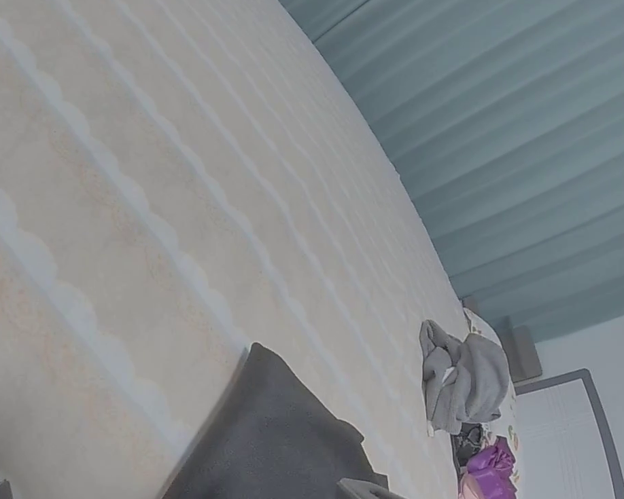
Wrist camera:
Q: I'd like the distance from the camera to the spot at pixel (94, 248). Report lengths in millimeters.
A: 145mm
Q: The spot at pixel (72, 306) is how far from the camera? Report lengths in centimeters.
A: 12.2cm
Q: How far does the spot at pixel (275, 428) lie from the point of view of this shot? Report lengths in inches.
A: 7.0in
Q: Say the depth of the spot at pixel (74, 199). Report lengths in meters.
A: 0.147m
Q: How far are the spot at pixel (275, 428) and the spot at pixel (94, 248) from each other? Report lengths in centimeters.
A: 13.6cm
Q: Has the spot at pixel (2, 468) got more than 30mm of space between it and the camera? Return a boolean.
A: true
